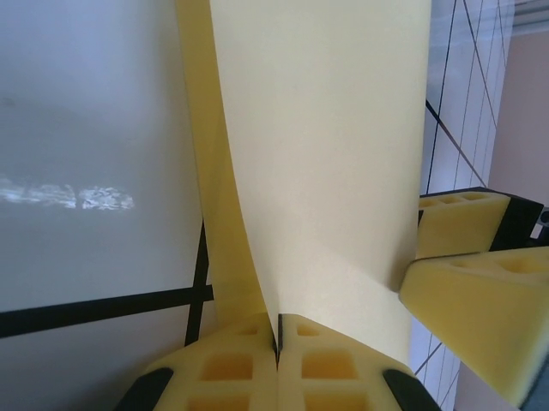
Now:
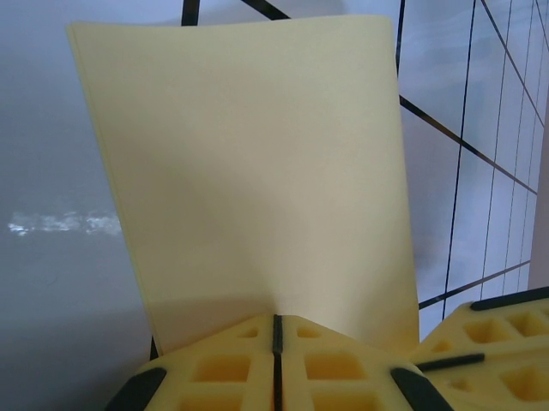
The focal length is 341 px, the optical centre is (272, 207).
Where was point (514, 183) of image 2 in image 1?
[472, 175]
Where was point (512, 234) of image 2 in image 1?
hidden
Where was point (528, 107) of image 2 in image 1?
[487, 109]
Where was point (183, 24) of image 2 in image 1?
out of view
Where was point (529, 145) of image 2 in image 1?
[485, 145]
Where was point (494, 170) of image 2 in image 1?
[459, 158]
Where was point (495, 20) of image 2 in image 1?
[469, 21]
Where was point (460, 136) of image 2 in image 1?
[437, 118]
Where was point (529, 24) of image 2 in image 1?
[492, 34]
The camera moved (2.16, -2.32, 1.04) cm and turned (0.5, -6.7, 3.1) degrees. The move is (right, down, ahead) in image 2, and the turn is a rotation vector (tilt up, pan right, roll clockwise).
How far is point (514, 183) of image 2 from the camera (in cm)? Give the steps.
In image 1: (472, 175)
Lens distortion: small
With the camera's turn undone = (472, 175) rotated by (-0.5, 6.7, -3.1) degrees = (527, 163)
Disparity in y = 163 - 183 = -20 px
Pixels from centre = 163 - 207 = -44 px
Depth = (focal length · move down - pixels from centre · move ahead) / disparity = (341 · (-2.32) - (-44) · 1.04) / (-20) = (-791.12 - (-45.76)) / (-20) = -745.36 / (-20) = 37.3 cm
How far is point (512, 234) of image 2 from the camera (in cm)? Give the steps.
In image 1: hidden, so can't triangulate
Depth by eye ≈ 38.0 cm
